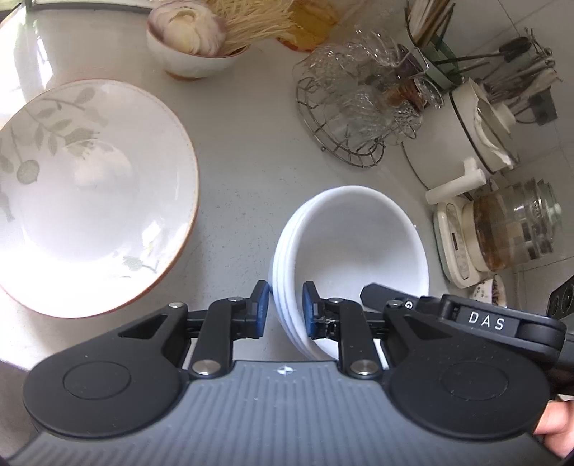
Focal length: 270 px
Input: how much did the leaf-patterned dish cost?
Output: Can't tell from a photo.
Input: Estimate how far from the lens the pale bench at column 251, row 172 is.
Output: 10.8 in.
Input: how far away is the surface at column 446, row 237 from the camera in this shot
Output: 15.5 in.
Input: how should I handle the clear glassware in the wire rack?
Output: Lift one piece at a time with a light grip, since glass can chip or break if it knocks against the others.
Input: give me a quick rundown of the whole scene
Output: It's a kitchen counter seen from above, with a dark gripper holding a plain white round dish by its rim. A leaf-patterned dish sits on the left, and a small bowl of food is at the top. Clear glassware in a wire rack, utensils in holders and a glass jar are along the right side.
